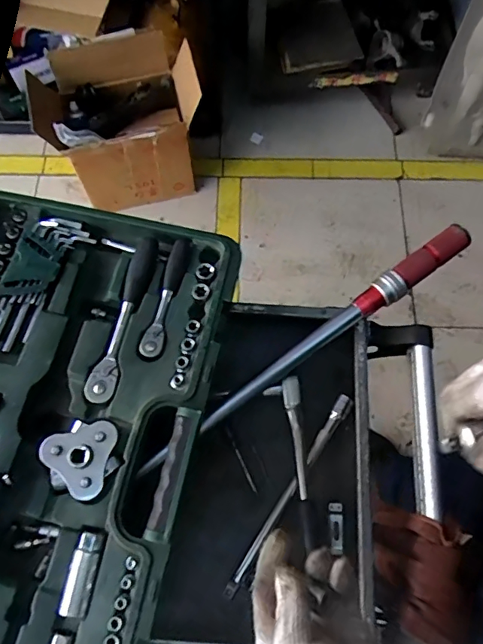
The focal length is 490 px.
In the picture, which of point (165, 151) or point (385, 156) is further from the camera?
point (385, 156)

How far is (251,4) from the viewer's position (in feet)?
4.653

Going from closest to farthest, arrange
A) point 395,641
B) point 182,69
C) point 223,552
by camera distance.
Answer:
point 395,641 → point 223,552 → point 182,69

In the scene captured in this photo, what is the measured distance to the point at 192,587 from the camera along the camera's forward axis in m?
0.514

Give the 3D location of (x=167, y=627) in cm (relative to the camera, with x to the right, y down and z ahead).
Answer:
(-7.4, 30.6, 48.8)

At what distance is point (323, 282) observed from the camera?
1545 millimetres

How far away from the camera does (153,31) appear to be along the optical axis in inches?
53.02

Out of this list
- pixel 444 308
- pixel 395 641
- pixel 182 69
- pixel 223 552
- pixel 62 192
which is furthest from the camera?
pixel 62 192

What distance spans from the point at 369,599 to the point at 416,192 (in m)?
1.484

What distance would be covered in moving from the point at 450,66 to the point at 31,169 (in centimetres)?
140.0

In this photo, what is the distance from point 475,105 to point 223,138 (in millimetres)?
834

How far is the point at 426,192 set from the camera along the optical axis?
168.0cm

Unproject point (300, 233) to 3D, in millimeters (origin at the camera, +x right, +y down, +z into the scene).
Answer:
(197, -295, 1626)

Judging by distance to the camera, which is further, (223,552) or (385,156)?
(385,156)

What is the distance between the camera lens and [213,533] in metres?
0.542

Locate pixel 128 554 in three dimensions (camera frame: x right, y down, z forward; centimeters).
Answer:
(-10.3, 21.1, 44.2)

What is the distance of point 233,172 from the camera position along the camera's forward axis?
169.4 cm

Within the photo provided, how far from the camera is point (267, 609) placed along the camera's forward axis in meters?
0.365

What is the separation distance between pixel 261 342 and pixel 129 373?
0.181m

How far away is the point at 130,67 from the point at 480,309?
1.295m

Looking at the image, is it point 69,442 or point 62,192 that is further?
point 62,192

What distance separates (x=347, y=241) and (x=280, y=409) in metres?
1.120

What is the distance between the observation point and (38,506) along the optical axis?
47.1cm
